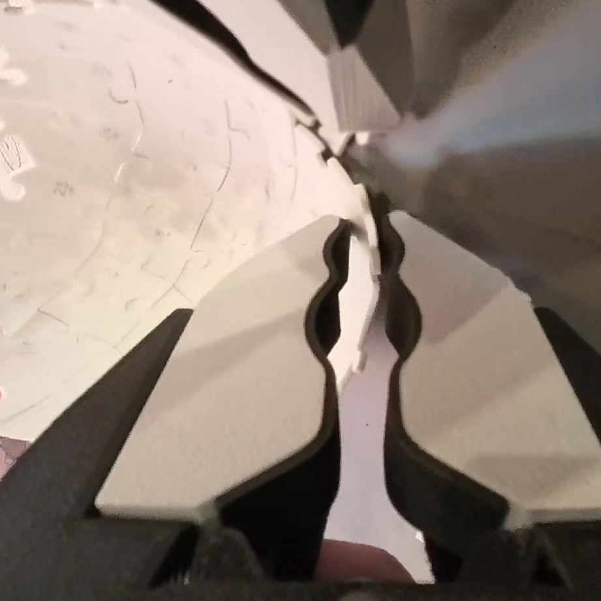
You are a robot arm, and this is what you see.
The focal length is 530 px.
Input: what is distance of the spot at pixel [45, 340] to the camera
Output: Around 176 millimeters.
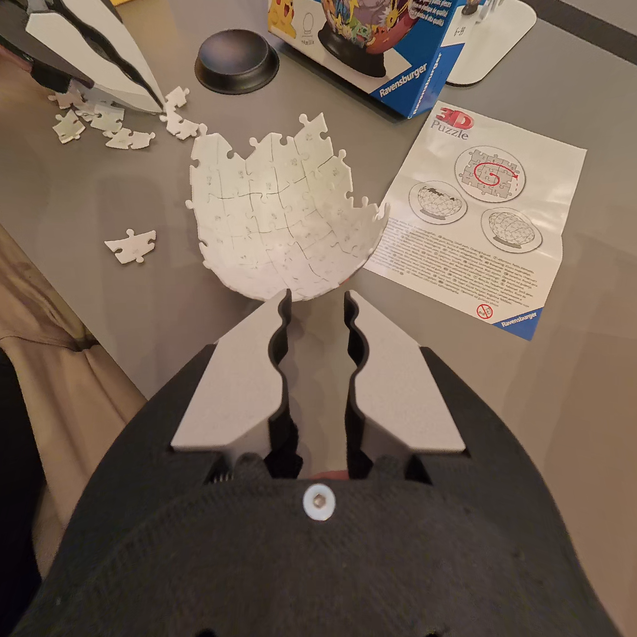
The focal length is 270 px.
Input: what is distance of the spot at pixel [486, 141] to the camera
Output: Around 258 millimeters.
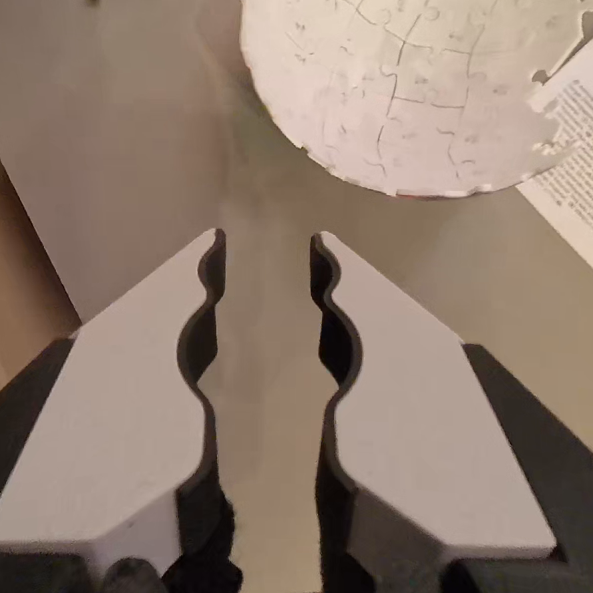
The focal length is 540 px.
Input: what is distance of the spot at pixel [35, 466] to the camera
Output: Around 70 millimeters.
